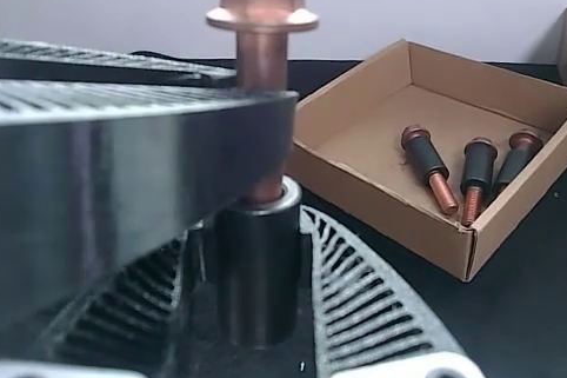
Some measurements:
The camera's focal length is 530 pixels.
Assess: is the cardboard box @ <513, 100> too wide for a finger spread of 200 mm? Reply YES or NO. NO
Say right or left: which way should the cardboard box @ <513, 100> move to be centred horizontally in this photo? Left
Right or left: which way would the bolt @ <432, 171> need to move to be horizontally centred in the frame? Left
Relative to the photo, should the cardboard box @ <513, 100> be pushed down or up so it arrives at the bolt? Down
